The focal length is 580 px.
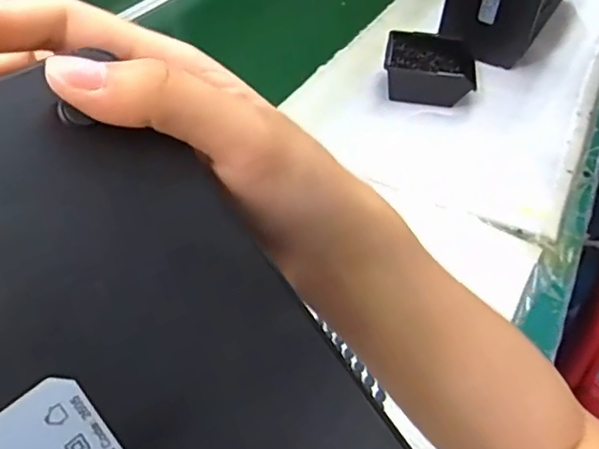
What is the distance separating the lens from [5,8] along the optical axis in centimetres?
14.5

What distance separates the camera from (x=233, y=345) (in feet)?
0.536

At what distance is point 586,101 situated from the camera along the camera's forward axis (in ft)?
2.753

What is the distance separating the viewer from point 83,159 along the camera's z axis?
6.09 inches

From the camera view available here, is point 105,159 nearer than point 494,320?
Yes

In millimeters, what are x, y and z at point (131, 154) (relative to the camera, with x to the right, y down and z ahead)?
(-46, -20, 159)

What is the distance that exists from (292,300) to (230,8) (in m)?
1.520

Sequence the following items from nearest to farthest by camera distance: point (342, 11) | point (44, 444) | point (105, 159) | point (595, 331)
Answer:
point (44, 444), point (105, 159), point (595, 331), point (342, 11)

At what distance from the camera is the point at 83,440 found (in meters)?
0.134

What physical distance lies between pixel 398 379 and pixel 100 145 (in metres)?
0.195

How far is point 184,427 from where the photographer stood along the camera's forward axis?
0.157 meters

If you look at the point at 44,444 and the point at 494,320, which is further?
the point at 494,320

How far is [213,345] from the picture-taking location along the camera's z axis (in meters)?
0.162

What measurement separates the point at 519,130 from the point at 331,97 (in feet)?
0.886

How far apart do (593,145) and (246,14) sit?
1.046 metres

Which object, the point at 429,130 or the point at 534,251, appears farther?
the point at 429,130

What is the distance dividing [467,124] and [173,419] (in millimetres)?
736

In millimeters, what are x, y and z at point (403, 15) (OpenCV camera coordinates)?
(187, -375, 996)

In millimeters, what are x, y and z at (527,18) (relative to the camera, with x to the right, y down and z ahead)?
(346, -313, 841)

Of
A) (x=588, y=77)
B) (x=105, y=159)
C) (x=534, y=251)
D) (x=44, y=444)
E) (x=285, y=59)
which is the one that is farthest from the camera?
(x=285, y=59)

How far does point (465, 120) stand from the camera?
81.6 centimetres

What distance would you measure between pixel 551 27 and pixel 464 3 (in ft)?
0.620

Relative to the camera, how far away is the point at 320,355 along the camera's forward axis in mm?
169
